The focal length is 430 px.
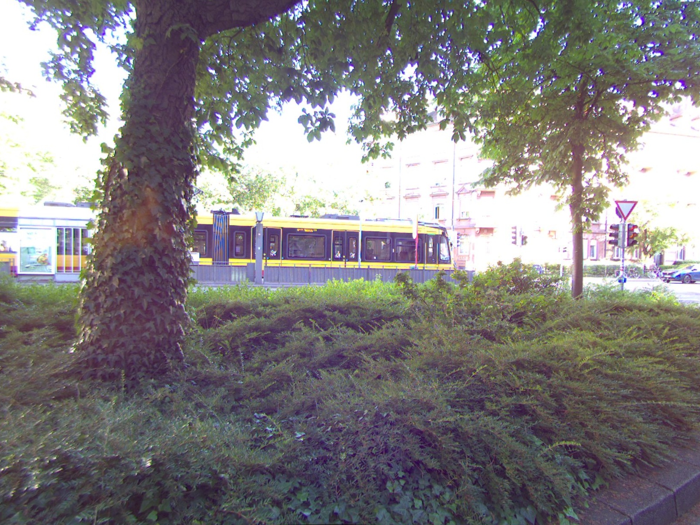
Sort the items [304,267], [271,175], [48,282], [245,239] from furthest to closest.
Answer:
[271,175]
[245,239]
[304,267]
[48,282]

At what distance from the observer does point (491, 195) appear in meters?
45.0

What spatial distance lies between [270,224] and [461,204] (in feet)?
98.3

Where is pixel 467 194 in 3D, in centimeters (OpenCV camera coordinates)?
(1227, -690, 4595)

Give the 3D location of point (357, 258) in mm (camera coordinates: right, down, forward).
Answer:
(346, -166, 20730)

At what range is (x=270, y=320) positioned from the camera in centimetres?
499

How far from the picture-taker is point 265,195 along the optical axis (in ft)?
126

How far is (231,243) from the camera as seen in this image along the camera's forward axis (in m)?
21.0

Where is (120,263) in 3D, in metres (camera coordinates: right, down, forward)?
(-1.73, 0.01, 3.16)

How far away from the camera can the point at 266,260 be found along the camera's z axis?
2156 centimetres

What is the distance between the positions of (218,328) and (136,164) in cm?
203

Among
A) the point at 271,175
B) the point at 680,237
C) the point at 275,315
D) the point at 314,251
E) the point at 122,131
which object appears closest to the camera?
the point at 122,131

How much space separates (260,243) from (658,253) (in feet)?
166

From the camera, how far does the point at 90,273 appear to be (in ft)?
10.3

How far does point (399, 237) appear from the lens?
26163mm

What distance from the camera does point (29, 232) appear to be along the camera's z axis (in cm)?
1684

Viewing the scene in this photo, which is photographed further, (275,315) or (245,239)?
(245,239)

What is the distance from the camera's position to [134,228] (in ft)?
10.7

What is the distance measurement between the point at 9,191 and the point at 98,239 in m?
38.4

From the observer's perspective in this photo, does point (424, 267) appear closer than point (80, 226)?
No

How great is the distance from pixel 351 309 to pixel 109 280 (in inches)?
121

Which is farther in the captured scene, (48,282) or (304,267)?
(304,267)

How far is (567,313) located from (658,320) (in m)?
1.00
